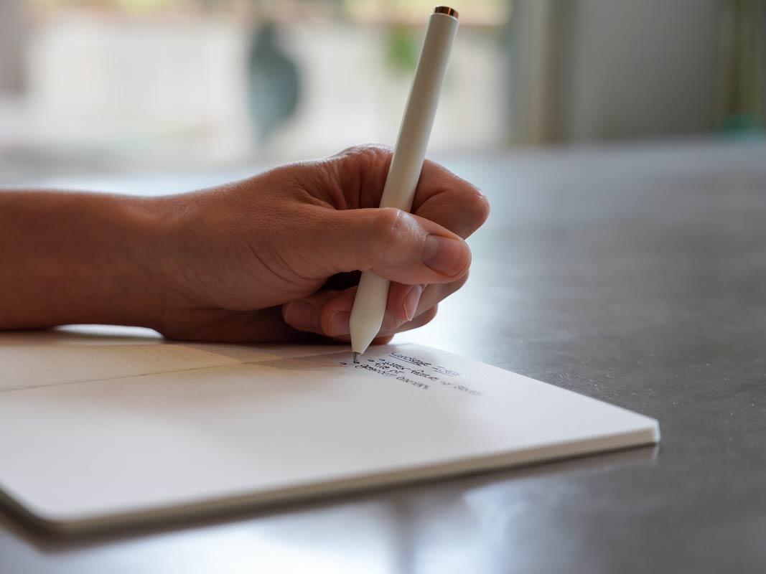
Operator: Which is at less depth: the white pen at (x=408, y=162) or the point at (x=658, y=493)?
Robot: the point at (x=658, y=493)
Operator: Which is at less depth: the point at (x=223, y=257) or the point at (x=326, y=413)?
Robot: the point at (x=326, y=413)
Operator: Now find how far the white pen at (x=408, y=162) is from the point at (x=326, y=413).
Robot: 12.6 cm
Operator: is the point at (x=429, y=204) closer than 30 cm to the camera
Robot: no
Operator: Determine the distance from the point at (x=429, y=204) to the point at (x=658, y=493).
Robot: 18.4 cm
